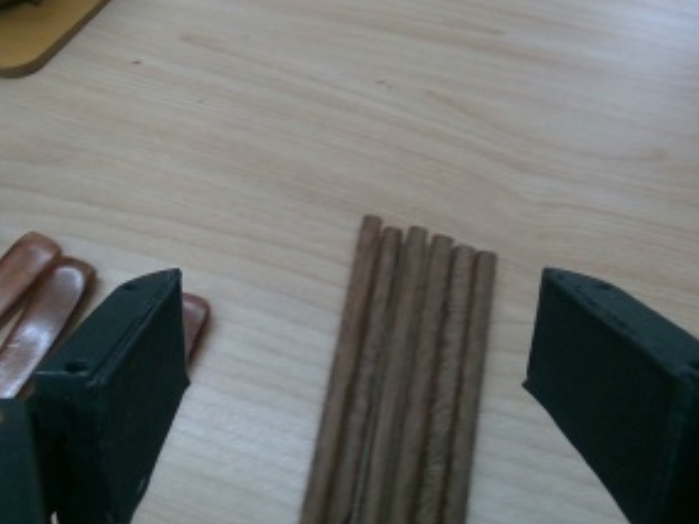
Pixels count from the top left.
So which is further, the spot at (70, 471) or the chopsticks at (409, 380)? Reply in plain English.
The farther one is the chopsticks at (409, 380).

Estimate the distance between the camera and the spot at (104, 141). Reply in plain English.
I'd say 20.5 centimeters.

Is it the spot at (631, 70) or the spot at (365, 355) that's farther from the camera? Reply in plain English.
The spot at (631, 70) is the farther one.

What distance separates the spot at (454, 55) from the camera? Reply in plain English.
The camera is 25.2 centimeters from the spot at (454, 55).

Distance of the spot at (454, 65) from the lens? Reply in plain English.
24.8 centimeters.

